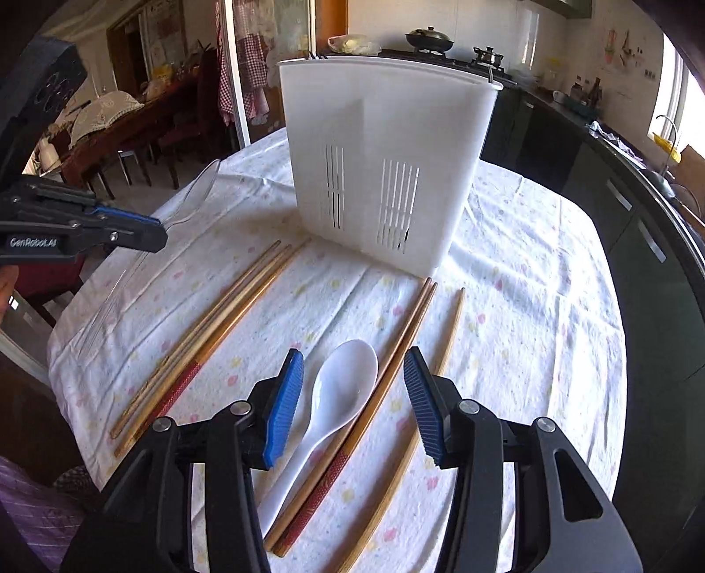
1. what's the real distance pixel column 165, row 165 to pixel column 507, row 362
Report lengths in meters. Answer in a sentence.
The estimated distance from pixel column 507, row 362 to pixel column 165, row 165 is 2.976 m.
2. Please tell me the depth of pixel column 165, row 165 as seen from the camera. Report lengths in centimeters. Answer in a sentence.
Pixel column 165, row 165 lies at roughly 201.8 cm from the camera.
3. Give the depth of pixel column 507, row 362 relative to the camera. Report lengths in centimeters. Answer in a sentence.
The distance from the camera to pixel column 507, row 362 is 17.2 cm.
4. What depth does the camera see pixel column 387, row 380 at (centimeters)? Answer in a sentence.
Relative to the camera, pixel column 387, row 380 sits at a depth of 16.5 cm.
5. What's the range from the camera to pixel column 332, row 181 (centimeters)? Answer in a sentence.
Looking through the camera, pixel column 332, row 181 is about 18.9 cm away.
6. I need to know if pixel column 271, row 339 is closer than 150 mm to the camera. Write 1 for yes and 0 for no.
0
